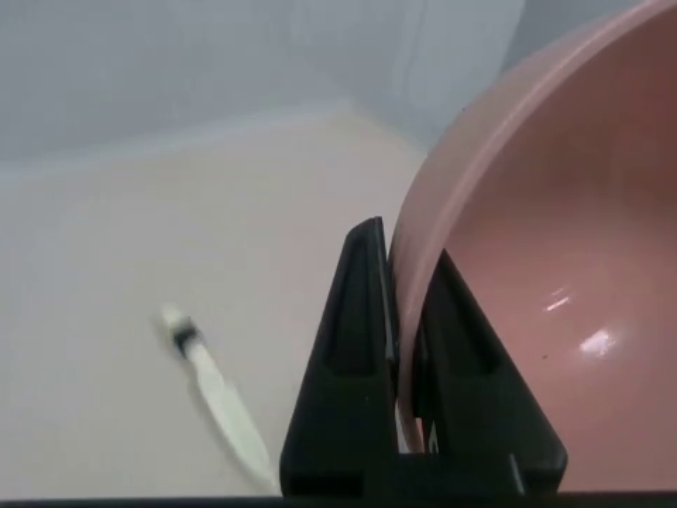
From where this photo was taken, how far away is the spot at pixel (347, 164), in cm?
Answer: Maybe 78.3 cm.
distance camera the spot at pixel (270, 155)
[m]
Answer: Around 0.751 m.
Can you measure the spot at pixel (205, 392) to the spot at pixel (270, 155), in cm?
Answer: 45.8 cm or so.
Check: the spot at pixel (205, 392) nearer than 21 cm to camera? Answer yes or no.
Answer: no
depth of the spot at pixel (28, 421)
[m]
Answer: Close to 0.343 m.
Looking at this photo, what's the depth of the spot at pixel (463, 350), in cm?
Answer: Around 8.3 cm.
